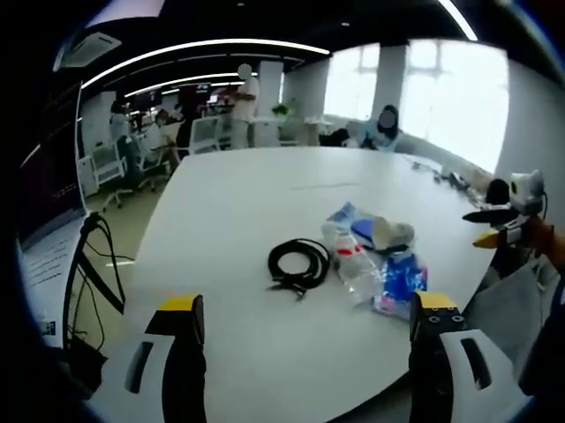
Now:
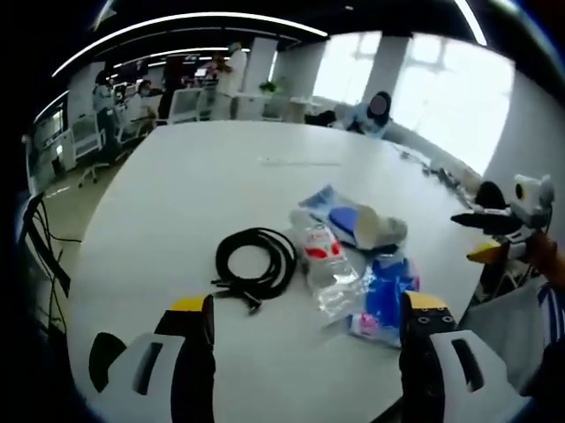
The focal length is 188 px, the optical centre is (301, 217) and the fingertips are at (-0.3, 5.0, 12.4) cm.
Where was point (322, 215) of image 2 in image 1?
[345, 227]
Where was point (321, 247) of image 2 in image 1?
[347, 248]
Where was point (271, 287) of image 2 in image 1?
[313, 279]
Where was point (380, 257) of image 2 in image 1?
[393, 255]
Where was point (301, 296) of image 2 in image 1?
[335, 285]
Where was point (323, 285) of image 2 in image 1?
[351, 276]
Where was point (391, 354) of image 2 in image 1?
[404, 326]
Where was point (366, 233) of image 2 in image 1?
[381, 237]
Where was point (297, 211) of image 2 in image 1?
[326, 225]
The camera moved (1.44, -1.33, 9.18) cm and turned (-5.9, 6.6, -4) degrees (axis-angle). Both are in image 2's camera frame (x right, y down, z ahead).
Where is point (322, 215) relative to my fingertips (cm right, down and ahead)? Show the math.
Same point in image 1: (345, 227)
Lens distortion: small
Without the rotation = (345, 227) rotated by (5.9, -6.6, 4) degrees = (323, 210)
Parallax in y = 210 - 215 = -5 px, too small to triangulate
Depth ≈ 36.0 cm
Right of the camera = (x - centre x) · depth / focal length = (322 - 301) · 36.0 / 188 = 4.0 cm
Down from the camera = (y - centre y) · depth / focal length = (215 - 217) · 36.0 / 188 = -0.4 cm
Offset = (right, down, depth) - fingertips = (4.0, -0.4, 36.0) - (-0.3, 5.0, 12.4) = (4.3, -5.4, 23.6) cm
Between the fingers? no
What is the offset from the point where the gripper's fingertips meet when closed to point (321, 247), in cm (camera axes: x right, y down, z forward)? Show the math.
Same point in image 1: (347, 248)
Lens distortion: too large to triangulate
Depth ≈ 22.9 cm
Right of the camera ≈ 2.4 cm
Down from the camera ≈ 3.8 cm
Offset = (right, down, depth) - fingertips = (2.4, 3.8, 22.9) - (-0.3, 5.0, 12.4) = (2.7, -1.2, 10.5) cm
Between the fingers? no
